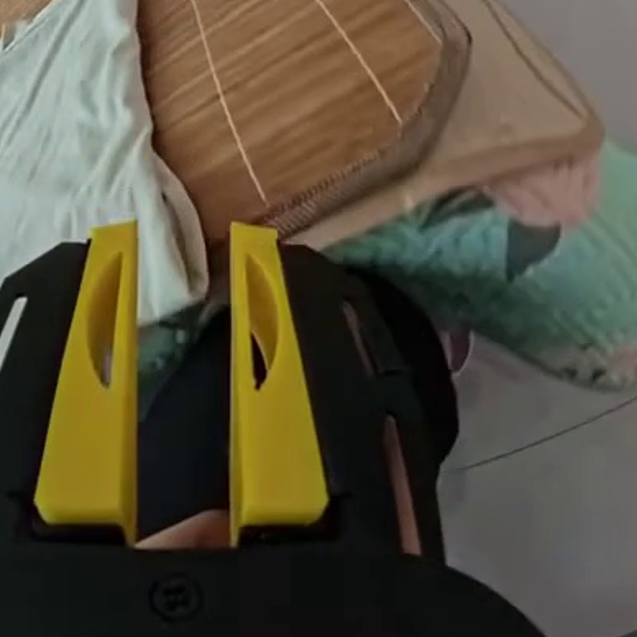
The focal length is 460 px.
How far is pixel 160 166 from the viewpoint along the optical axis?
0.25 metres

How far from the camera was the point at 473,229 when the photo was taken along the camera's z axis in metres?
0.22

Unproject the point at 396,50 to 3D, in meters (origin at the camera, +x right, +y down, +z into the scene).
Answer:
(0.046, -0.131, 0.209)

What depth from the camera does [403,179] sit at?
20.4 centimetres

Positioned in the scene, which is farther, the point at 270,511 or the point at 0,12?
the point at 0,12

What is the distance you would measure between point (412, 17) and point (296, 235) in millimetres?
130

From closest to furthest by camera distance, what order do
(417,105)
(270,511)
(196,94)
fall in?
(270,511) < (417,105) < (196,94)

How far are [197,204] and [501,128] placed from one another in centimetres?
16.3

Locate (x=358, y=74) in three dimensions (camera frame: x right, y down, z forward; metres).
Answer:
(0.026, -0.121, 0.216)

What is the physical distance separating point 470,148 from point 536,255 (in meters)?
0.08

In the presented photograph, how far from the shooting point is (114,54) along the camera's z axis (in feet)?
0.92

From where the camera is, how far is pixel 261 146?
0.762 ft

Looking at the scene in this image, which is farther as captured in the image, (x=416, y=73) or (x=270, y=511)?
(x=416, y=73)

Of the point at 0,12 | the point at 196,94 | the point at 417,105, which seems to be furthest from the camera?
the point at 0,12

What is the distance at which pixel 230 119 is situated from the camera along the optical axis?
244 millimetres

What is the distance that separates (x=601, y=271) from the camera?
24.7 cm

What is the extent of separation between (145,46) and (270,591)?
0.36 meters

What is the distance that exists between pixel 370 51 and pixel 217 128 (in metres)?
0.10

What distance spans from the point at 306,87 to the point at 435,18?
7.8cm

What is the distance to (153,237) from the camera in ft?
0.75

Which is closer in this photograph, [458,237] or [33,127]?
[458,237]

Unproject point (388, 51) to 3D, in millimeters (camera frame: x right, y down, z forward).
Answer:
(42, -131, 210)

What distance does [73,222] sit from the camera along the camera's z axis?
0.25 m
